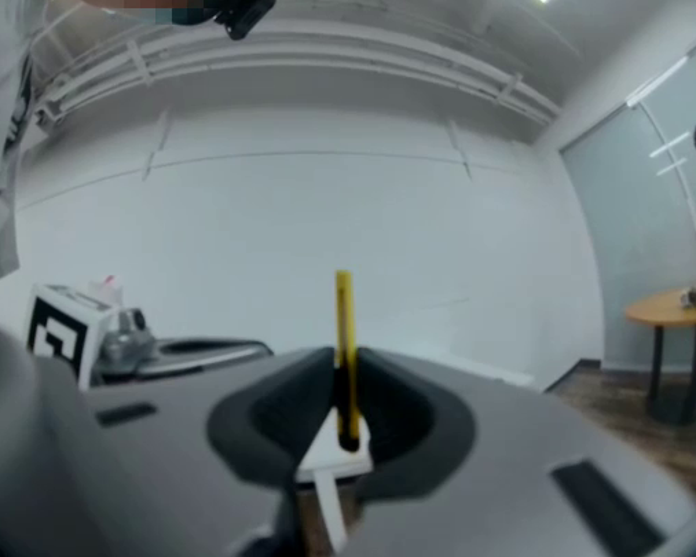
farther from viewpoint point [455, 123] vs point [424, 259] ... point [455, 123]
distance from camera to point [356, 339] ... 1.10 meters
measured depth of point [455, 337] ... 1.22 meters
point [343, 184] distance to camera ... 1.20 meters
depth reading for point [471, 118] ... 1.58 meters
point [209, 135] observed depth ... 1.06 meters
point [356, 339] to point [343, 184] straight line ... 0.91 meters
